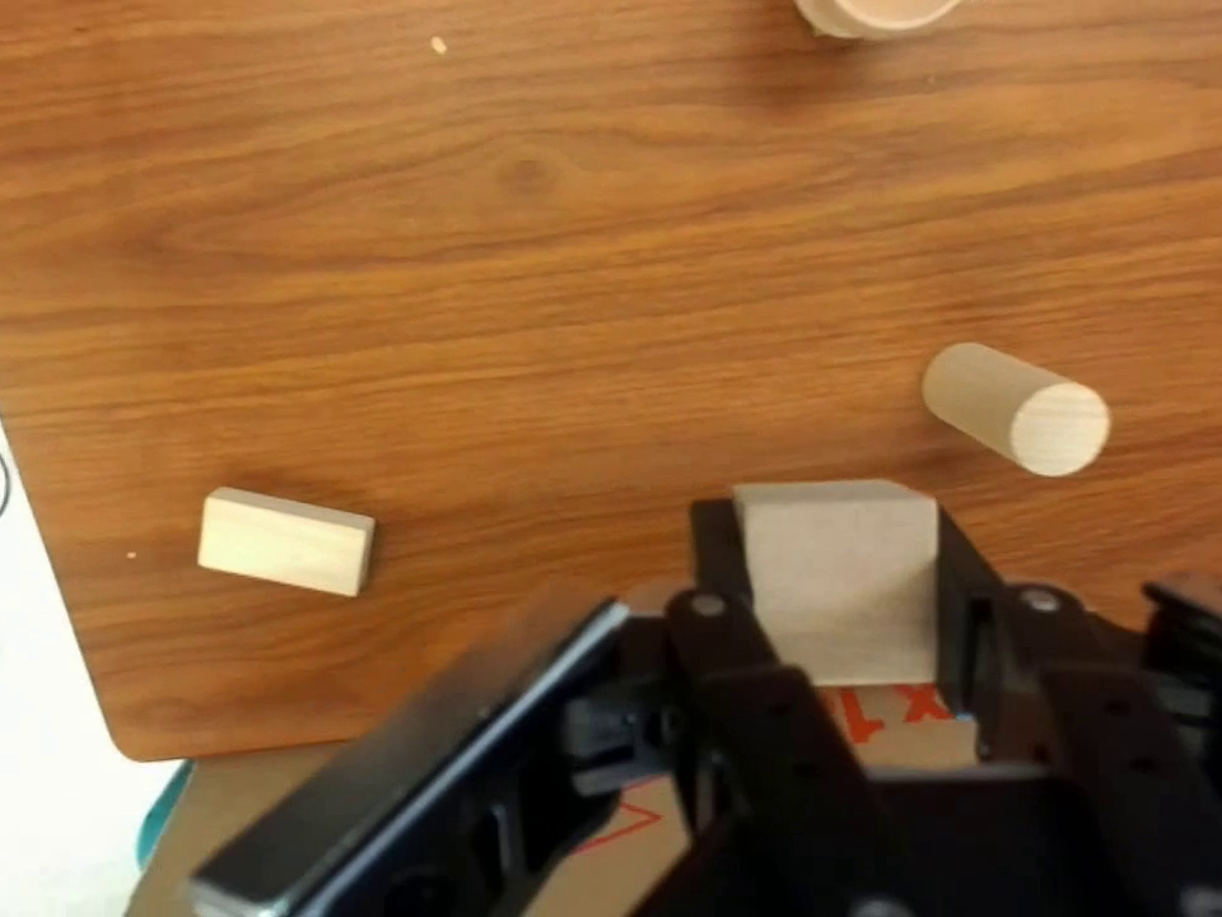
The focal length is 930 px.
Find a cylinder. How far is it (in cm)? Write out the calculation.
Position in the image: (1015, 408)
Endpoints: (997, 452), (1033, 364)
Apparent span = sqrt((1033 - 997)**2 + (452 - 364)**2) = 95 px
True span ~ 3.2 cm
Distance = focal length * true span / apparent span = 930 * 3.2 / 95 = 31.3 cm
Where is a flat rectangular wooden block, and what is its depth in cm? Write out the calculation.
Position in the image: (285, 541)
Endpoints: (200, 524), (370, 559)
Apparent span = sqrt((370 - 200)**2 + (559 - 524)**2) = 174 px
True span ~ 6.5 cm
Distance = focal length * true span / apparent span = 930 * 6.5 / 174 = 34.7 cm
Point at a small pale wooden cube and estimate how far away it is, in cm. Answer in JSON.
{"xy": [843, 585], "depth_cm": 15.7}
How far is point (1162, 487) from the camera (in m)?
0.39
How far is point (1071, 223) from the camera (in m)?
0.35
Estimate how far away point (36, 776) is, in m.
1.32
